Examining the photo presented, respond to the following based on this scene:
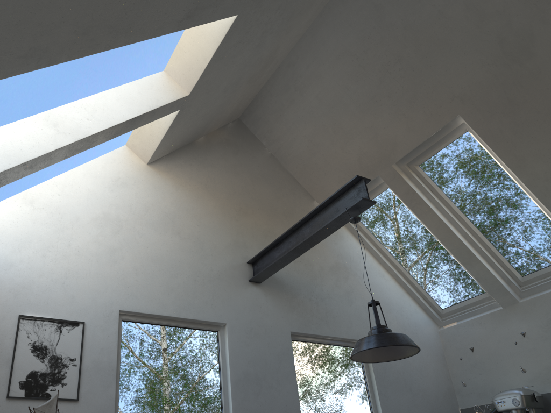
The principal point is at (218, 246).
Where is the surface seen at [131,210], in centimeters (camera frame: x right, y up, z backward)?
(-78, 33, -425)

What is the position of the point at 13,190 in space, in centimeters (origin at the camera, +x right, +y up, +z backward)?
(-509, 140, -1177)

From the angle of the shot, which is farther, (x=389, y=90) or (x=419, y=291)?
(x=419, y=291)

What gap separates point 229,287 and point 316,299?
3.37 feet

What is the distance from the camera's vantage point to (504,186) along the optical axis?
4.41 meters

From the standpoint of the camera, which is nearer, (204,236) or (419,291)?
(204,236)

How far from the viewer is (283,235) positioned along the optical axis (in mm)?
4149

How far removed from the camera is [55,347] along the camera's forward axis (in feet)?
11.2

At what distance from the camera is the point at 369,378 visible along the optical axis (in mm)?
4787

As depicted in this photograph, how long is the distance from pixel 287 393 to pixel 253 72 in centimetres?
298

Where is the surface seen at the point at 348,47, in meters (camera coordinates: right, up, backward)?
(1.24, 1.86, -4.37)

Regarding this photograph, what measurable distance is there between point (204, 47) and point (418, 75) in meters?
2.00

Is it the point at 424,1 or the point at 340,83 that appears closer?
the point at 424,1

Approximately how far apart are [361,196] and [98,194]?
222cm

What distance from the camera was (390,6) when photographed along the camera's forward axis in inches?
157

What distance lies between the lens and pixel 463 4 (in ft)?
12.1

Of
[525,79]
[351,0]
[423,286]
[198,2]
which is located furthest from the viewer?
[423,286]

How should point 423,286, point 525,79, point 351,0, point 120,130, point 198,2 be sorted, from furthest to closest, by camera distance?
point 423,286 > point 351,0 > point 525,79 > point 120,130 > point 198,2

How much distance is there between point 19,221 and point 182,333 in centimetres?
161

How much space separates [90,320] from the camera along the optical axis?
3.63 m

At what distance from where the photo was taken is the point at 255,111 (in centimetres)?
535

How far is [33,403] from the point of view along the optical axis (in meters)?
3.19

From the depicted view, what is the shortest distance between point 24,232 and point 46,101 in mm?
8432
